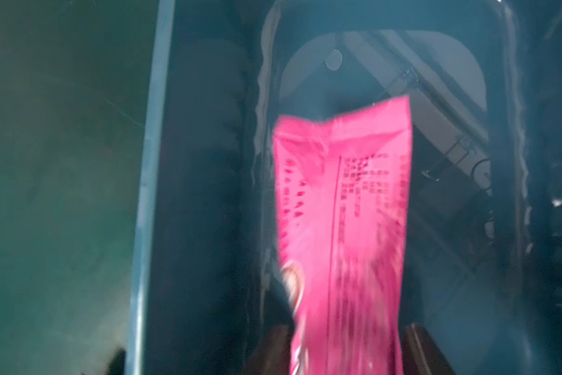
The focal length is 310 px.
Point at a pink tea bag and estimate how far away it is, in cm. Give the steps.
Position in the image: (340, 212)
Edge pixels: (282, 276), (401, 276)
Size in the image = 401 - 282 = 119 px
Physical size: about 4.4 cm
Distance = focal length * physical size / size in the image = 310 * 4.4 / 119 = 11.5 cm
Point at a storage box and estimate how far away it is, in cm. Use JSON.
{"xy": [151, 140], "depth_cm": 10.1}
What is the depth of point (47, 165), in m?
0.185
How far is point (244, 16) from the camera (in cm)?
15.9
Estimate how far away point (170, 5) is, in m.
0.107
